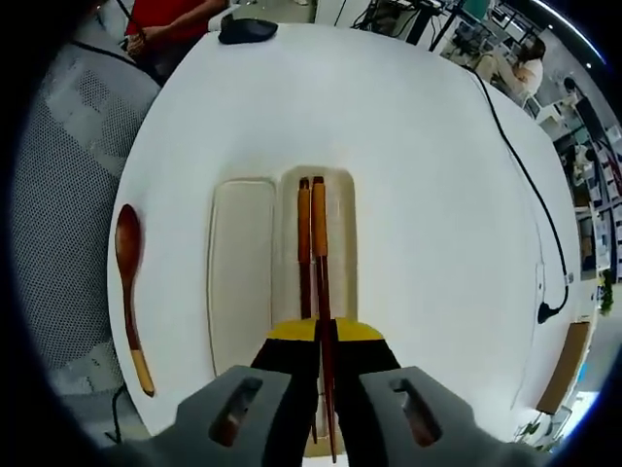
Query: which one closer to camera, the point at (481, 323) or the point at (165, 289)?
Result: The point at (165, 289)
Query: Quick one: depth of the point at (308, 308) in cm? Round it.
Result: Approximately 13 cm
Query: How far back from the lens is the point at (450, 371) in cm? Round it.
Result: Approximately 14 cm
Query: Let me know the depth of the point at (256, 224). Answer in cm. Round it.
Result: Approximately 15 cm
Query: What's the range from the camera to the point at (280, 113) in cm? Round it.
Result: Approximately 18 cm
